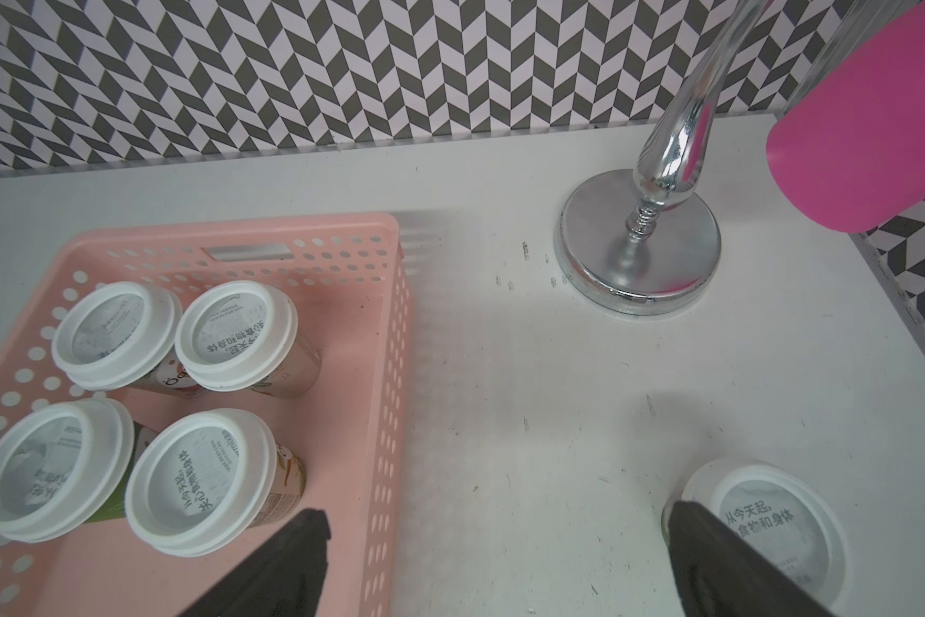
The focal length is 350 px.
In the left-right direction, how far is the sixth cup near (781,533) from the fingers? Give it in m. Estimate: 0.154 m right.
Horizontal alignment with the chrome stand near (666,150) requires moving which way, left or right? I'd say right.
Depth reading at the sixth cup near (781,533)? Give it in m. 0.179 m from the camera.
